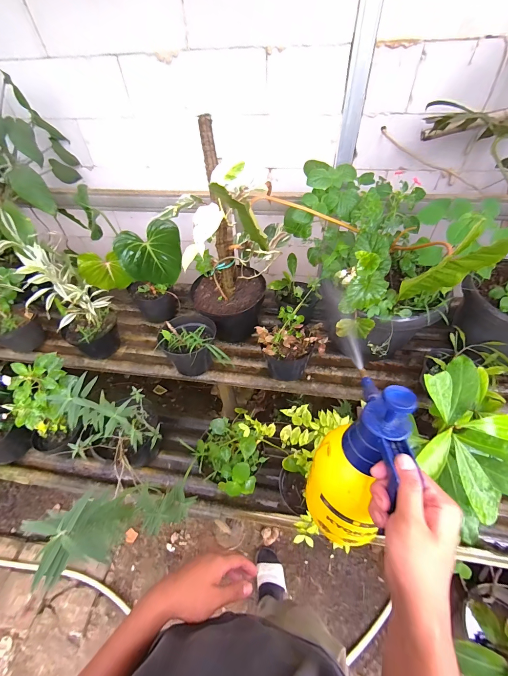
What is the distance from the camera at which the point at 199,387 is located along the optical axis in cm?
187.2

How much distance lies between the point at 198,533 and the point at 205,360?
3.039 feet

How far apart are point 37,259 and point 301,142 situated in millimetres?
1140

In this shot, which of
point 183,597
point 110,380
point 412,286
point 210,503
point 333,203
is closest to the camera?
point 183,597

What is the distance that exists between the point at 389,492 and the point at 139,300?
1.034 m

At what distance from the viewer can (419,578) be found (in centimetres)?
25.1

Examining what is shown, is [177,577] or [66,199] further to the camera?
[66,199]

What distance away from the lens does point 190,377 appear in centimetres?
101.3

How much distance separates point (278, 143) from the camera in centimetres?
127.3

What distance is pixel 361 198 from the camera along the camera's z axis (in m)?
0.788

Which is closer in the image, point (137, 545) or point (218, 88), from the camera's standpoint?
point (218, 88)

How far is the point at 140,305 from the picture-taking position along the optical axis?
110.2 cm

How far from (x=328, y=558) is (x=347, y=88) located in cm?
192.1

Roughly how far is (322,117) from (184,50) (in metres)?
0.587

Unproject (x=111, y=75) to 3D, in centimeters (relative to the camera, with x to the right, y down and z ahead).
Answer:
(-59.6, -109.5, 118.9)

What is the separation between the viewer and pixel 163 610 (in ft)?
1.218

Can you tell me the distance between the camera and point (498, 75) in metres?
1.022

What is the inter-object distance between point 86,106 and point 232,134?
2.182ft

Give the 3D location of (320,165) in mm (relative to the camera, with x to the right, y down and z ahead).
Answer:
(195, -510, 839)

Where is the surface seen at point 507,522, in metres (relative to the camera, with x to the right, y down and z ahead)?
(0.831, 0.606, 0.934)

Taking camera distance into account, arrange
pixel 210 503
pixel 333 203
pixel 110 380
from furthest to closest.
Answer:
pixel 110 380, pixel 210 503, pixel 333 203

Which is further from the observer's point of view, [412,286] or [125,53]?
[125,53]

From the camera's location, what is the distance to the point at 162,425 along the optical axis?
1192 mm
